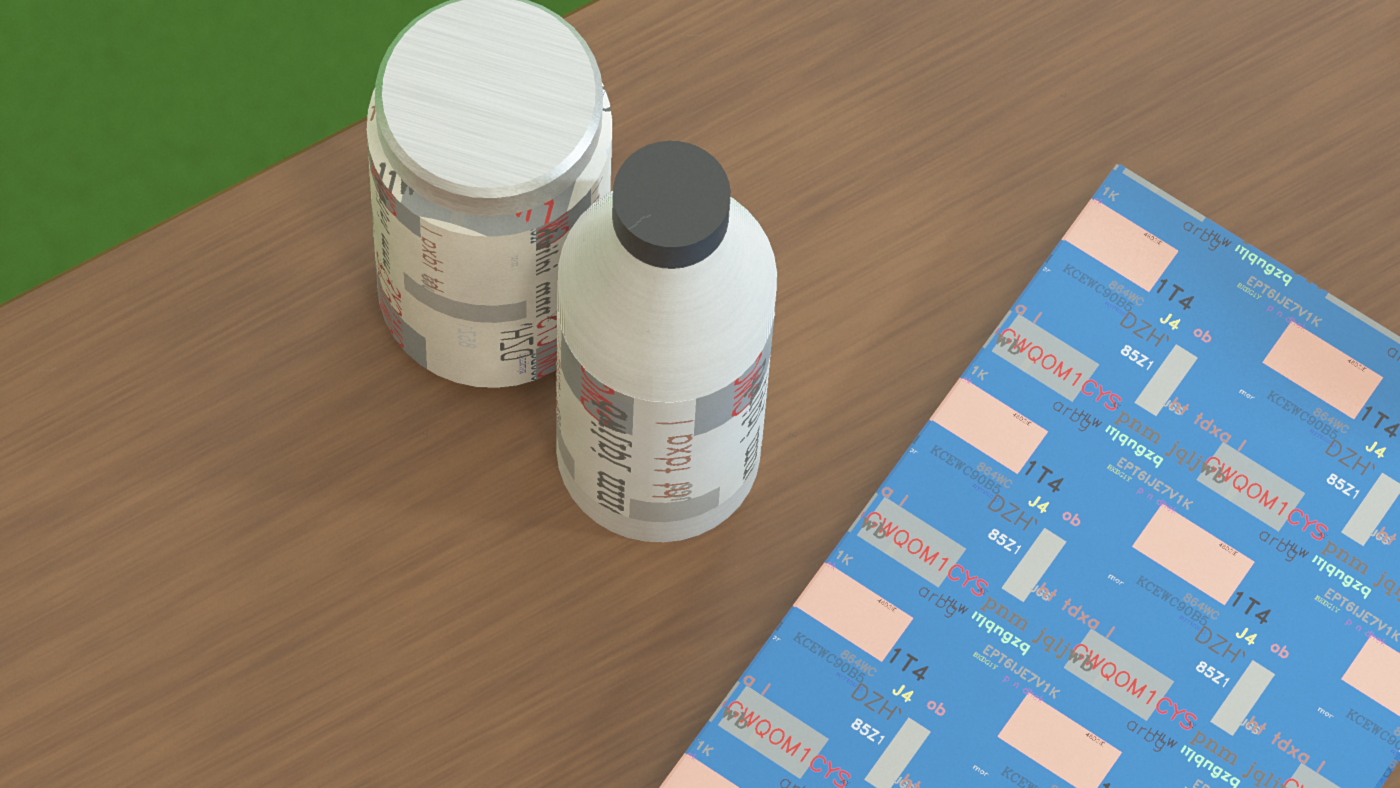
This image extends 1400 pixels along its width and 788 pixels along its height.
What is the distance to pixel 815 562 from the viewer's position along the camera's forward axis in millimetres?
1495

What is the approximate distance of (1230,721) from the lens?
4.772 feet

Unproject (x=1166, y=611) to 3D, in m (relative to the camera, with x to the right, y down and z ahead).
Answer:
(0.128, 0.060, 1.467)

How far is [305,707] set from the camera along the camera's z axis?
1.474 m

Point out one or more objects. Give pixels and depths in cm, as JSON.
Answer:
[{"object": "bottle", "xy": [663, 348], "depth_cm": 138.5}]

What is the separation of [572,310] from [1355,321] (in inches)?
9.55

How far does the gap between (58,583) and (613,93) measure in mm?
217

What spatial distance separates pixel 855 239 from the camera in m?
1.536

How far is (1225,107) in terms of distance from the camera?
155.6cm

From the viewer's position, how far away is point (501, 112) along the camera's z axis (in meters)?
1.409

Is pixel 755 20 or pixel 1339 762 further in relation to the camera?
pixel 755 20

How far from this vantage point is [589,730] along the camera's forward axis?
1.473m

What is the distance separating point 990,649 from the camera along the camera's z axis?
4.793ft

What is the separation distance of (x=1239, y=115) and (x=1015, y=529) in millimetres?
159

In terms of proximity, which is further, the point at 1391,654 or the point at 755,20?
the point at 755,20

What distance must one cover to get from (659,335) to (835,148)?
0.593ft

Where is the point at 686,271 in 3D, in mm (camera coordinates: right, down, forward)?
(-3, -31, 1370)
